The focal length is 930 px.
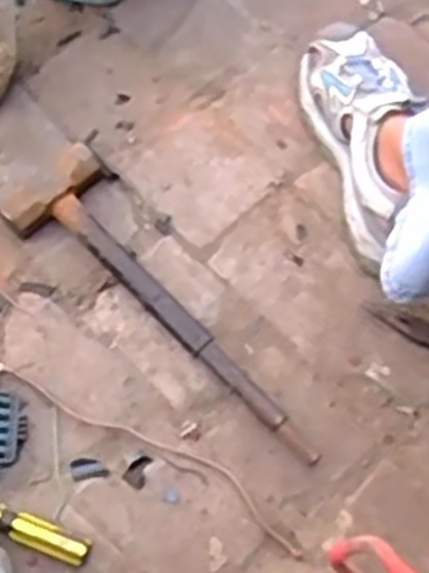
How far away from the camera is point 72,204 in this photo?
0.86 m

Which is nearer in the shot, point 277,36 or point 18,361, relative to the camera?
point 18,361

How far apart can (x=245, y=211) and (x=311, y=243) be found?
0.07 meters

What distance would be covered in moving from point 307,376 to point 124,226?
221 millimetres

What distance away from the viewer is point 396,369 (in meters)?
0.84

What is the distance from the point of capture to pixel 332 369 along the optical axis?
0.83 metres

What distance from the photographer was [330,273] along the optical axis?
87.1 centimetres

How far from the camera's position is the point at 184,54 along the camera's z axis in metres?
0.96

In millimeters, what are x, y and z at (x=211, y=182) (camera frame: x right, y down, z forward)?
(-3, -100, 901)

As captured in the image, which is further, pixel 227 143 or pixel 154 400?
pixel 227 143

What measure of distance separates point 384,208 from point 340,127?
0.336ft

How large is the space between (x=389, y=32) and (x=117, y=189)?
1.125 feet

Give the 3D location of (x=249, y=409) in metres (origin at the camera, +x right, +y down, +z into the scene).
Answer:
(0.030, 0.105, 0.808)

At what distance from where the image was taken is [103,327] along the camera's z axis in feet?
2.75

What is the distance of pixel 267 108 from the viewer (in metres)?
0.94

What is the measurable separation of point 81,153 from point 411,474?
411 millimetres

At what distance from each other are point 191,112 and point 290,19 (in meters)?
0.15

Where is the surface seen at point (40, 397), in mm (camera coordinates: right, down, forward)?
(-150, 95, 803)

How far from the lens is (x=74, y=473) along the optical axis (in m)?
0.79

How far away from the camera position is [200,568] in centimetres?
75.7

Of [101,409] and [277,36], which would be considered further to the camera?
[277,36]
